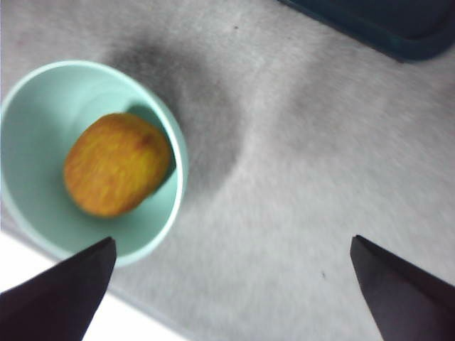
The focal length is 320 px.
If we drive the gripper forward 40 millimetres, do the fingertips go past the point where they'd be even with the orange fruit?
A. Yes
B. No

B.

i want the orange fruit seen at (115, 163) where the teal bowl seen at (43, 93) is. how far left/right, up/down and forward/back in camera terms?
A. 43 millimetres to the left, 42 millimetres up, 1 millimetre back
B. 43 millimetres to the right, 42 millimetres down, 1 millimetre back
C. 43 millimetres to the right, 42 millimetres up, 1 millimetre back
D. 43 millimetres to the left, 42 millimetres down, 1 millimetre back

A.

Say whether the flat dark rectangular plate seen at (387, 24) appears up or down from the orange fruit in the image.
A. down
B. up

B.

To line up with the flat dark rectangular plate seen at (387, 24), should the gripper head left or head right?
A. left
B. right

B.

